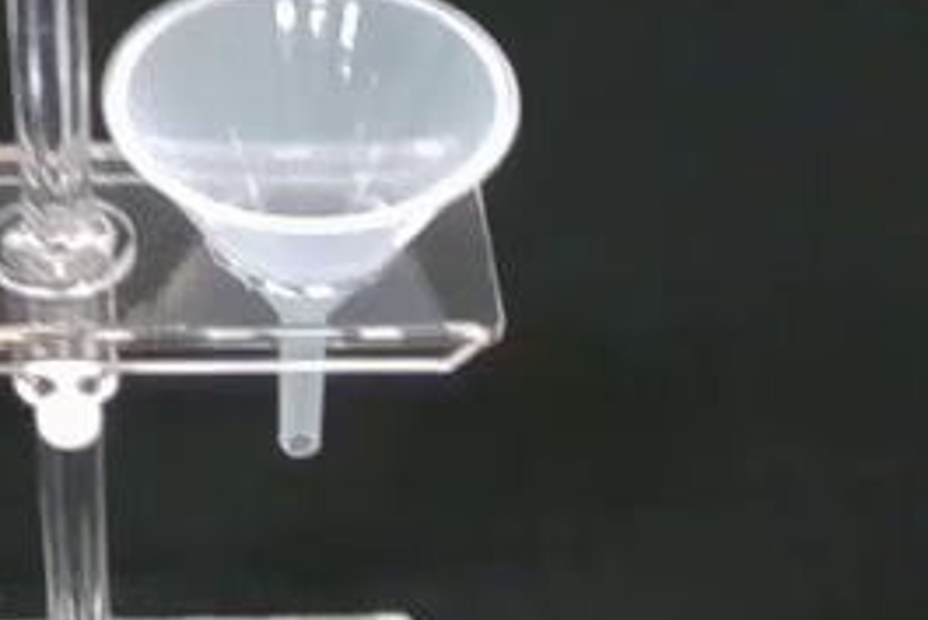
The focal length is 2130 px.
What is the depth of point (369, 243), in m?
0.447
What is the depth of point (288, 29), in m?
0.490
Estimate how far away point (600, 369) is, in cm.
74.7
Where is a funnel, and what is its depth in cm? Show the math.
Position in the image: (309, 127)
Edge pixels: (206, 247), (512, 76)
Size in the image = sqrt((512 - 206)^2 + (247 - 76)^2) = 351 px
Physical size: about 7.8 cm
Depth = focal length * physical size / size in the image = 2130 * 7.8 / 351 = 47.3 cm
